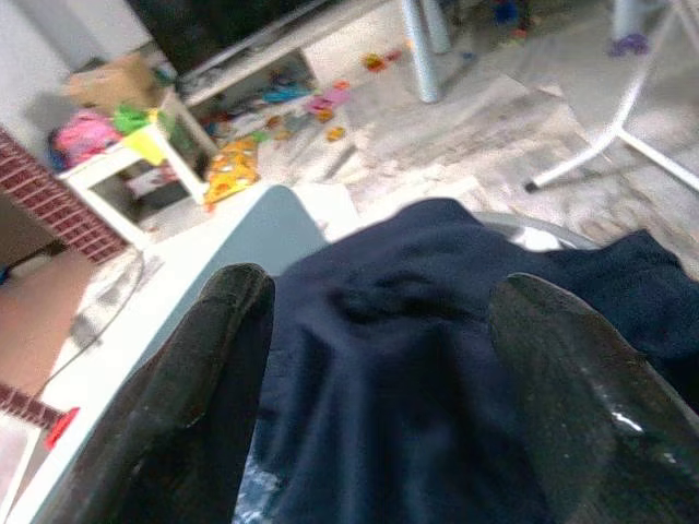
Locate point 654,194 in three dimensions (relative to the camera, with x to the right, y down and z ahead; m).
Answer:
(0.696, -0.151, 0.993)

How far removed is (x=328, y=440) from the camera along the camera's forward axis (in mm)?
171

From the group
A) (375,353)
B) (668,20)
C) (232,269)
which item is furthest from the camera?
(668,20)

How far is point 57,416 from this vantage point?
4.108 feet

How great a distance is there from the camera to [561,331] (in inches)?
2.88

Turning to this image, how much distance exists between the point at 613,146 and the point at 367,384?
123.2cm

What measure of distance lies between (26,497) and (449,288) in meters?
0.327

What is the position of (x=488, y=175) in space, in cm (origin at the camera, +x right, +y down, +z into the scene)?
(39.8, -24.8, 126.2)

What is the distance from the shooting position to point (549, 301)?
8.2 cm

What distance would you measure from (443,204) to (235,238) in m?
0.243

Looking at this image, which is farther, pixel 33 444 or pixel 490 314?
pixel 33 444

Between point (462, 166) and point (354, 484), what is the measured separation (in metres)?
1.279

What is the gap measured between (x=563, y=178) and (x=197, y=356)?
1.238 metres

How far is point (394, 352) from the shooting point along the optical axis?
0.171m

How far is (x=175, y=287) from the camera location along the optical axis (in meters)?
0.391

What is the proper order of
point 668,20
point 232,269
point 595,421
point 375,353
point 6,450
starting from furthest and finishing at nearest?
point 6,450 → point 668,20 → point 375,353 → point 232,269 → point 595,421

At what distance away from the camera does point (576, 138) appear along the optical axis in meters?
1.215

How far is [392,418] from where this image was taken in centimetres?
16.2

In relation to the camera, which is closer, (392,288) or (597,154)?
(392,288)

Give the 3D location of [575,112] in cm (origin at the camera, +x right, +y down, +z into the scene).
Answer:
(66.4, -43.8, 128.5)

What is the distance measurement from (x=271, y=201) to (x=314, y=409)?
1.047 ft

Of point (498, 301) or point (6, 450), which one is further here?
point (6, 450)

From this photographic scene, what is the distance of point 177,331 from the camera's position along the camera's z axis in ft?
0.233
